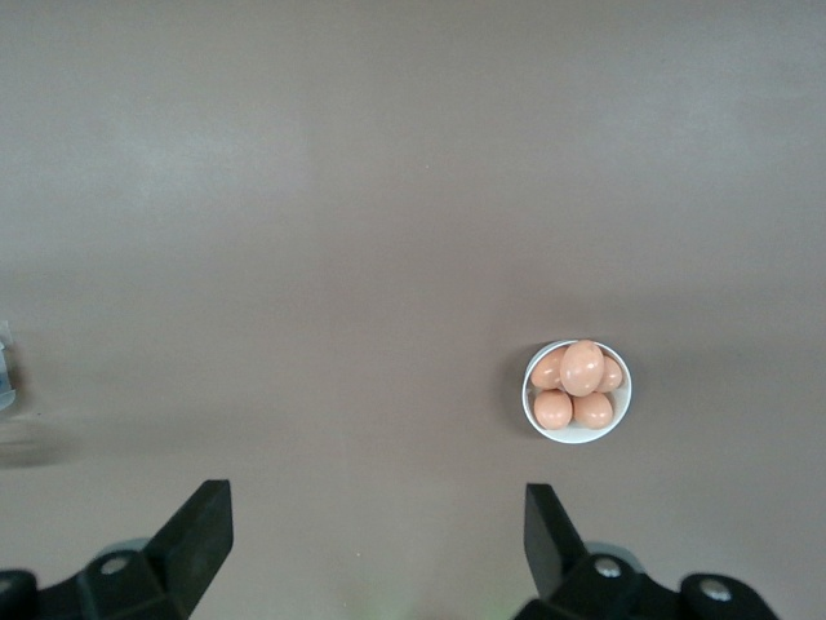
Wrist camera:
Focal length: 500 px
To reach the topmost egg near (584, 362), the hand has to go right.
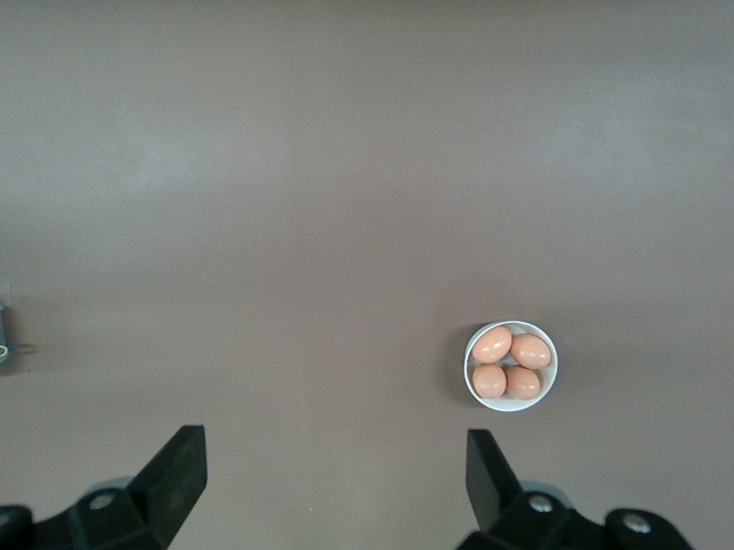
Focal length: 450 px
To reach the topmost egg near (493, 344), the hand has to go right.
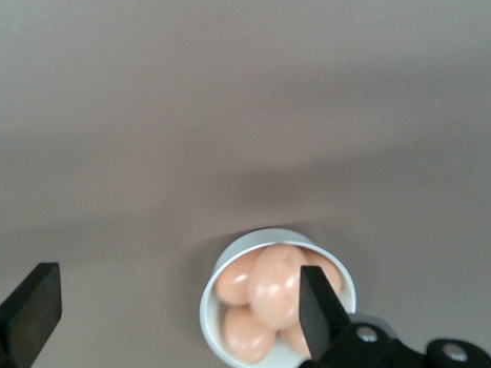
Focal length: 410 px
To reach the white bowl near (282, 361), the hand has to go right.
